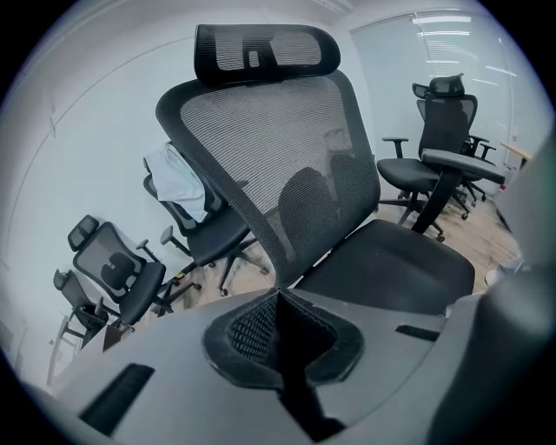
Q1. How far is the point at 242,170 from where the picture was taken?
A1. approx. 22.3 centimeters

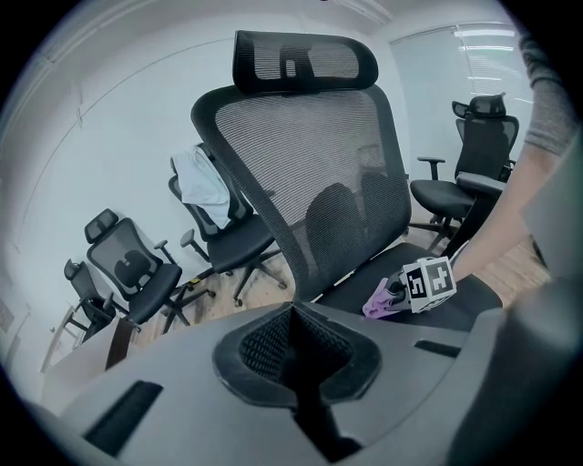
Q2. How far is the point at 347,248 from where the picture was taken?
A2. approx. 32.3 centimeters

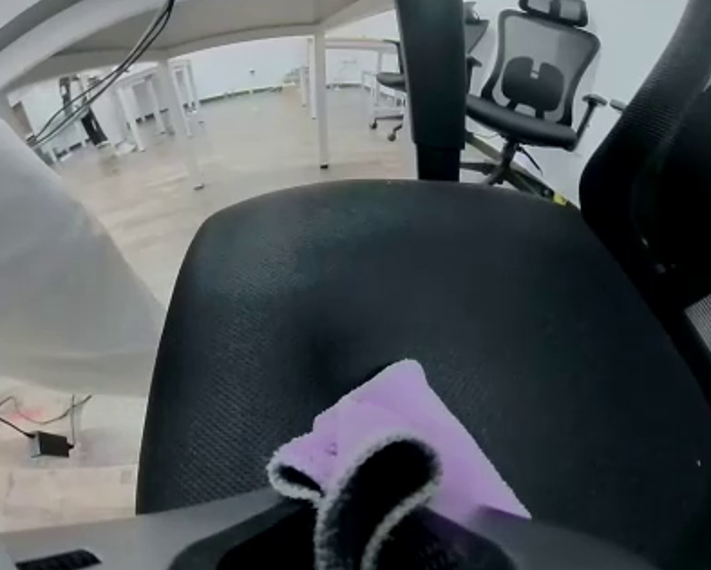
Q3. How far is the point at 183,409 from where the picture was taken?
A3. approx. 12.0 centimeters

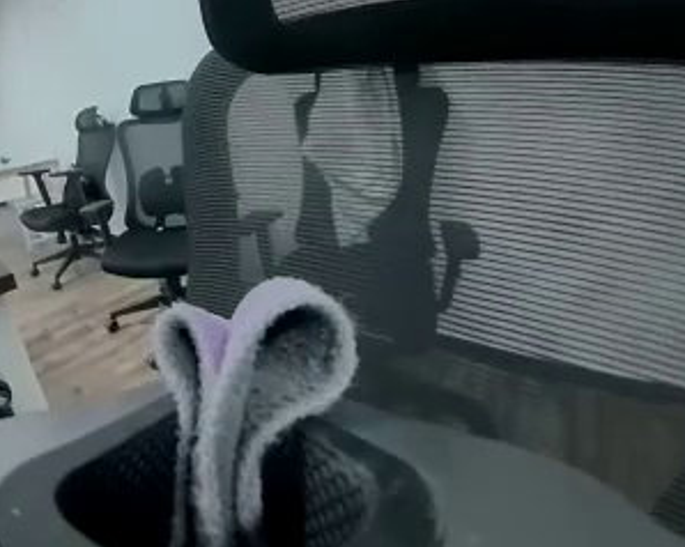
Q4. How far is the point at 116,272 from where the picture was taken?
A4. approx. 110.0 centimeters

